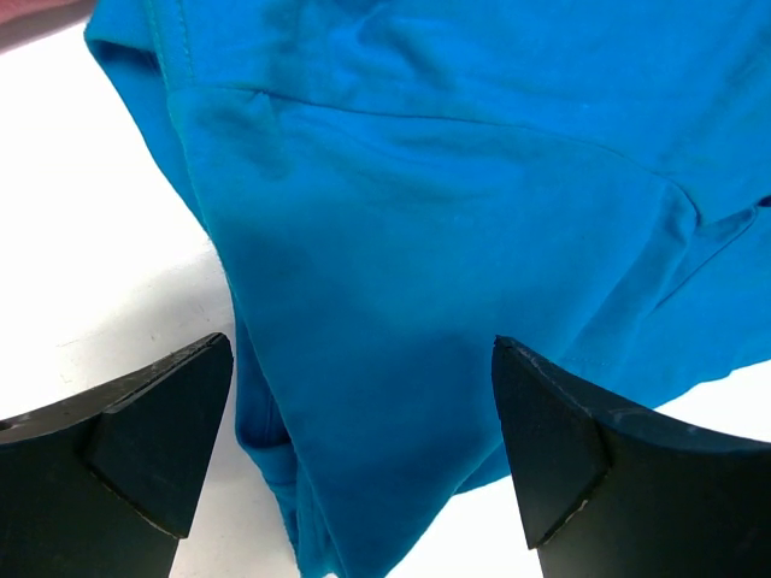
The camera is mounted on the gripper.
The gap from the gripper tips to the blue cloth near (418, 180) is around 60 mm.
